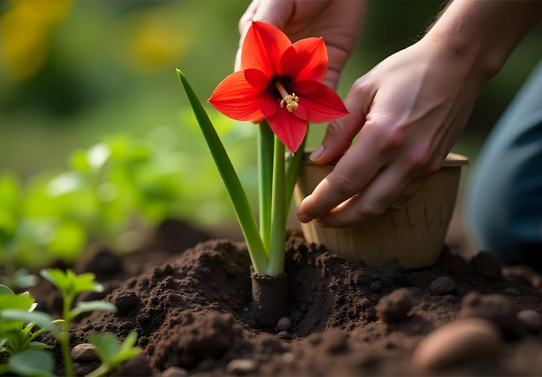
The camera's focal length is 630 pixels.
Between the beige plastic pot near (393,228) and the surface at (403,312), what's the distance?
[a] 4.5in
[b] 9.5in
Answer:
[a] 4.5in
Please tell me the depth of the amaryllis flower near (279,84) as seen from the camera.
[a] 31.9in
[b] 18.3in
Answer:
[b] 18.3in
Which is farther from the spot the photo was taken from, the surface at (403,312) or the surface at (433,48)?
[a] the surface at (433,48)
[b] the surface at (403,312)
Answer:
[a] the surface at (433,48)
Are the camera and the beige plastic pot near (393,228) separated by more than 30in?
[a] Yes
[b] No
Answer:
[b] No
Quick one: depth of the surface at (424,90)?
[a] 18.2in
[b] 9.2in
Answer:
[a] 18.2in
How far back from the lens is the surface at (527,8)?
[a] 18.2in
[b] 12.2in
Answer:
[a] 18.2in
